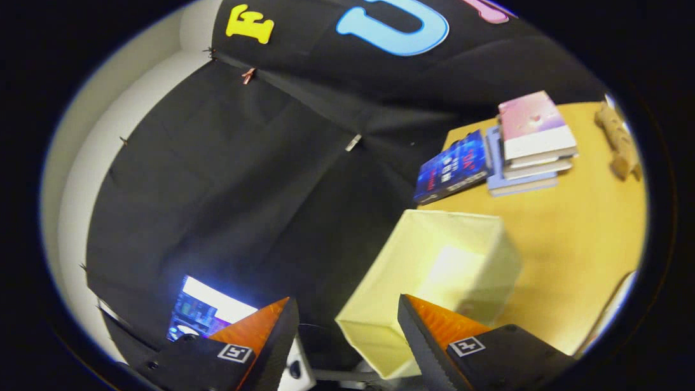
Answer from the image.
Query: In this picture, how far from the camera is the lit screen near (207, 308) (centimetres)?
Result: 64.1
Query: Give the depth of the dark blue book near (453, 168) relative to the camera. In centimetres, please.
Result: 53.3
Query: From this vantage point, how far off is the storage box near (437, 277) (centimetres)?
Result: 40.4
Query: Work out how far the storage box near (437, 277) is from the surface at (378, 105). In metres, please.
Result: 0.877
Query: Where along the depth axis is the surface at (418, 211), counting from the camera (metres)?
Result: 0.384
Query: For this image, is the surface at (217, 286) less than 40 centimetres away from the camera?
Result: No.
